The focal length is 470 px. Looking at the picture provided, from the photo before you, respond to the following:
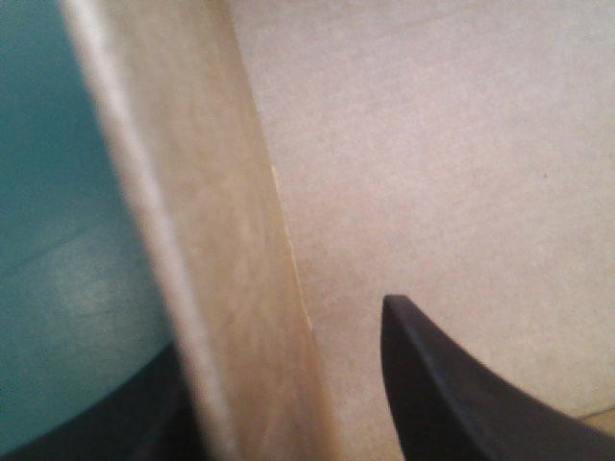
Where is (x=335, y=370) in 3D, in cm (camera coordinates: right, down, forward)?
(1.1, 5.8, 16.8)

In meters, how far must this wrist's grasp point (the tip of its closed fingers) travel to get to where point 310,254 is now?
0.044

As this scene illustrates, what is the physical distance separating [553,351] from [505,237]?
0.150 ft

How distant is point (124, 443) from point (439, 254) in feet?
0.405

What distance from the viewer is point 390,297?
11.6 centimetres

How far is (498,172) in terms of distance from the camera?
0.523ft

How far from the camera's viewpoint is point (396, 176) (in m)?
0.158

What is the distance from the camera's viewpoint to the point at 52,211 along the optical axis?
158mm

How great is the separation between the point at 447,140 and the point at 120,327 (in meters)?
0.128

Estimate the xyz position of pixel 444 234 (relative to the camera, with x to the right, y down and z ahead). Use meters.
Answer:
(0.048, 0.009, 0.162)

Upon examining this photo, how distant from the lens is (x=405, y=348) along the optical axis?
9.6cm

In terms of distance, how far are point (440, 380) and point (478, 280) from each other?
94mm

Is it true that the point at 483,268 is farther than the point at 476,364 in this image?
Yes

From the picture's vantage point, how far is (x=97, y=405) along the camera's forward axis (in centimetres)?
7.4

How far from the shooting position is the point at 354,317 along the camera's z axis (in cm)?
16.5

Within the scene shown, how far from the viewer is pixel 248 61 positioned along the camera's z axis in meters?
0.151

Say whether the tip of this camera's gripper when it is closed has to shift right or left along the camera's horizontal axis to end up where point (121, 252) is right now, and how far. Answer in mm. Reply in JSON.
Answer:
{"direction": "left", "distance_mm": 63}

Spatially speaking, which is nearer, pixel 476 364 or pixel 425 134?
pixel 476 364

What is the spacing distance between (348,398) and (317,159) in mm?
85

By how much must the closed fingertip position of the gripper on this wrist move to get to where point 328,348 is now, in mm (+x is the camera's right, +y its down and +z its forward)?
(7, 18, 47)

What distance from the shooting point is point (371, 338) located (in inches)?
6.55

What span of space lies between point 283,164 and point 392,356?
7.4 centimetres

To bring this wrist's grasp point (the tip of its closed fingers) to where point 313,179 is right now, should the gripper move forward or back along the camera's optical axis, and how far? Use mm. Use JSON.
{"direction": "forward", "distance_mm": 38}

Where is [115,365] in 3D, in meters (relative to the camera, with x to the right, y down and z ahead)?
(-0.066, 0.056, 0.168)
